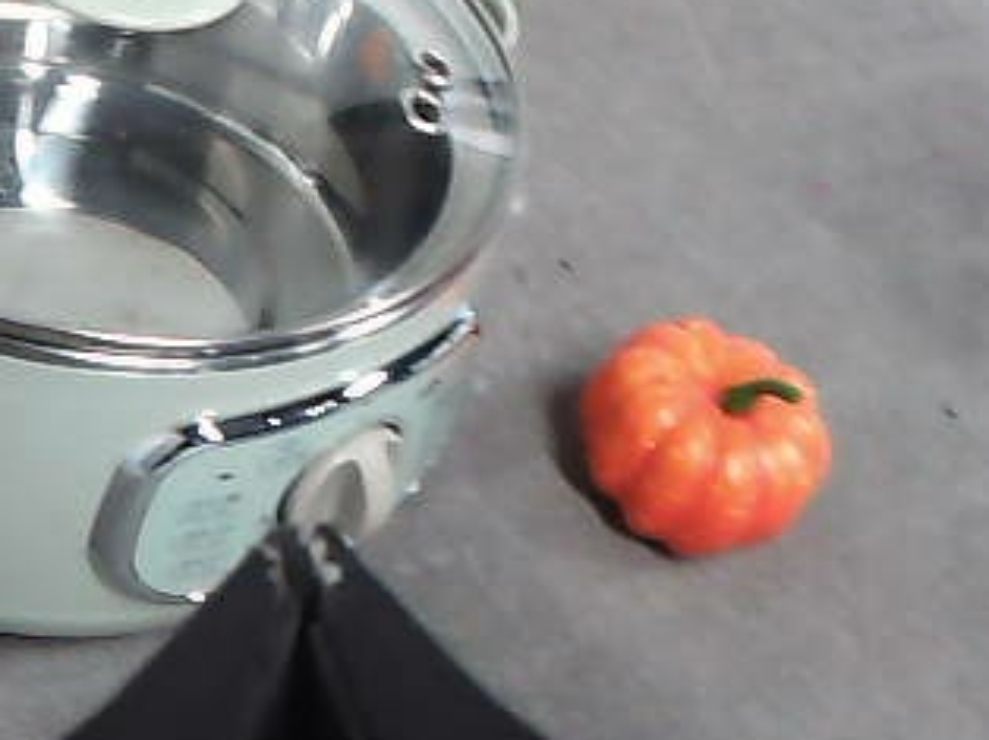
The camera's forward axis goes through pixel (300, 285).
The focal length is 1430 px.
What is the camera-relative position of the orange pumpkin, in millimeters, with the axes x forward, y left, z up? (471, -134, -51)
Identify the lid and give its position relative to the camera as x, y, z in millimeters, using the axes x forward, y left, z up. (498, 82, 73)
